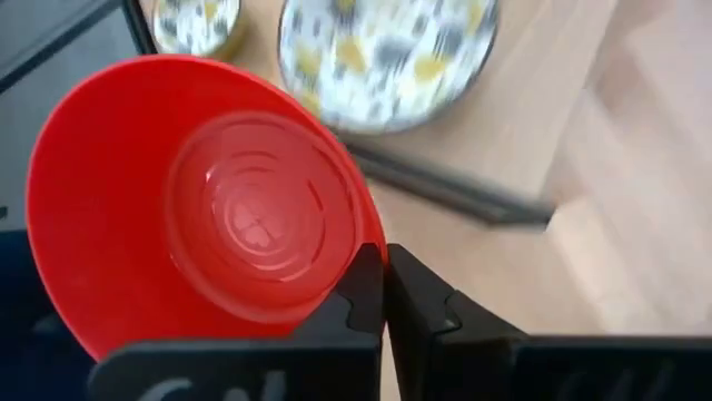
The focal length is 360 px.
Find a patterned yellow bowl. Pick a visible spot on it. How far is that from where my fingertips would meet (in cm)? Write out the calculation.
Where the fingertips would meet: pixel (391, 262), depth ≈ 10.9 cm
Patterned yellow bowl: pixel (382, 57), depth ≈ 23.6 cm
Forward = object depth − fingertip depth = 23.6 − 10.9 = 12.7 cm
Right of the fingertips ≈ 0.6 cm
Down from the fingertips ≈ -11.2 cm
Straight-line distance = √(forward² + right² + down²) = √(12.7² + 0.6² + (-11.2)²) = 16.9 cm
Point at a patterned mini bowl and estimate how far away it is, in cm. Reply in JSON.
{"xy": [196, 26], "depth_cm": 31.8}
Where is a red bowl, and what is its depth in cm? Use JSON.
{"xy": [204, 216], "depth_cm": 15.2}
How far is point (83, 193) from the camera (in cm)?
13.3
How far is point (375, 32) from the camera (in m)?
0.239
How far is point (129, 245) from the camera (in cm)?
14.6
